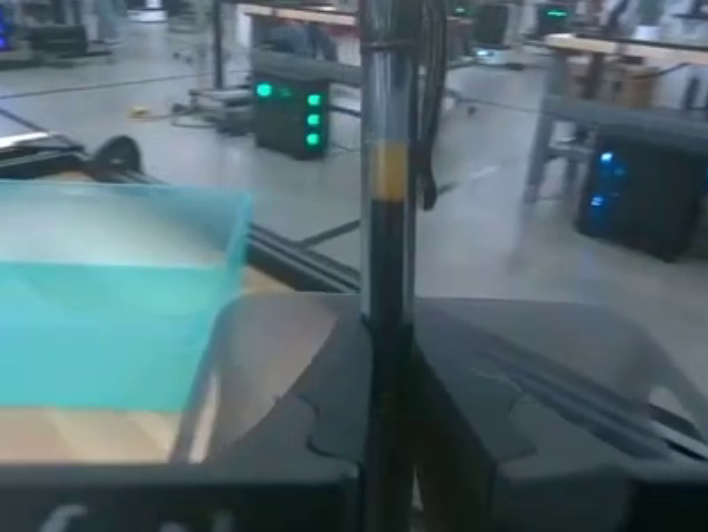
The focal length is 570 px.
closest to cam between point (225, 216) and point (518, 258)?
point (225, 216)
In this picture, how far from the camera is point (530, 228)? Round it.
2.8 meters
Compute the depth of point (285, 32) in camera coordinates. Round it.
3.6 meters
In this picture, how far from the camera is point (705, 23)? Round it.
2.7 meters
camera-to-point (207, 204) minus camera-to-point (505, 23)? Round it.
-3.9 meters
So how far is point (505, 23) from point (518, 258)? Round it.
2.6 meters
